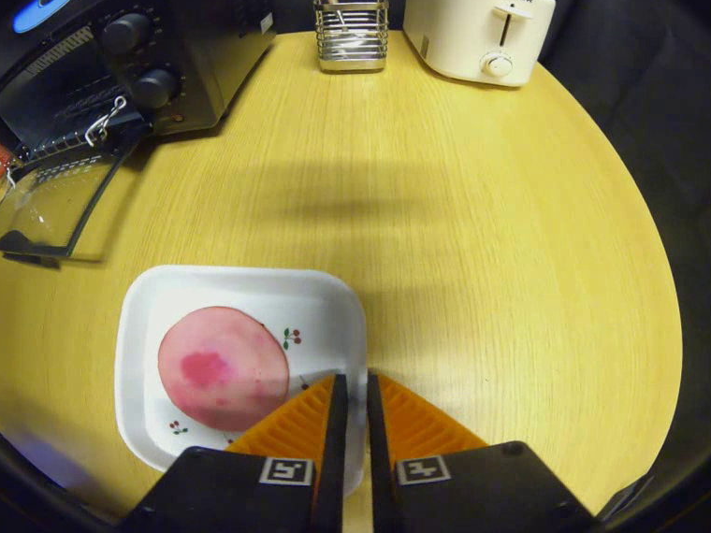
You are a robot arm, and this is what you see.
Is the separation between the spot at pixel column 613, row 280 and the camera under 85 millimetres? Nope.
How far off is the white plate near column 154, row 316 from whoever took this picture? I'd estimate 174 millimetres.
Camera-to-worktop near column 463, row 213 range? Roughly 209 millimetres from the viewpoint.
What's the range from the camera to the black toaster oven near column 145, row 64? Around 131 millimetres.
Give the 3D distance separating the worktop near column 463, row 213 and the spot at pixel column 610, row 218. approx 173 millimetres
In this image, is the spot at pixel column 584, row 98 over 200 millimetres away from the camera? Yep.
